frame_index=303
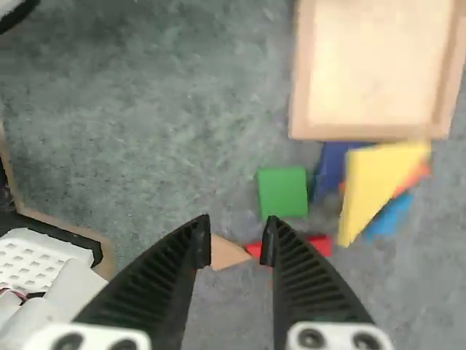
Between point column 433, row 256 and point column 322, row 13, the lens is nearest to point column 322, row 13.
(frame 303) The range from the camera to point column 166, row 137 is 22.4 centimetres.
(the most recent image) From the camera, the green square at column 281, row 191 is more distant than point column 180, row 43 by 3.1 centimetres.
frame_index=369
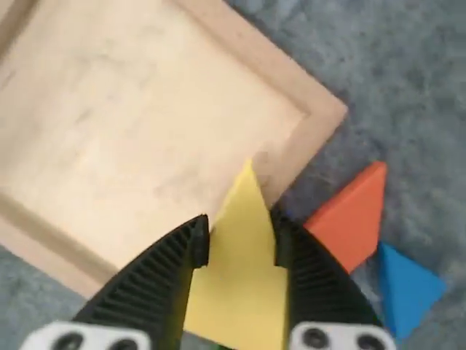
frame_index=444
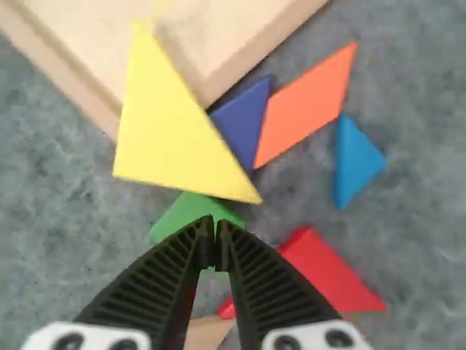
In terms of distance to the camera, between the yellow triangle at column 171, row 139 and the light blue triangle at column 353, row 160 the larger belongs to the light blue triangle.
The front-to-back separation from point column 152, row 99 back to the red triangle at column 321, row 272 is 4.2 centimetres.
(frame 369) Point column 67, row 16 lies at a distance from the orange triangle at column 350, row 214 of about 12.7 centimetres.
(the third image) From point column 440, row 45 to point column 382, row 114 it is 4.3 centimetres.
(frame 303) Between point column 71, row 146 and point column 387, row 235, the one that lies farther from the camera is point column 387, row 235.
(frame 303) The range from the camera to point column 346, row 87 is 22.9 centimetres.
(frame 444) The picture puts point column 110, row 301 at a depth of 8.1 centimetres.
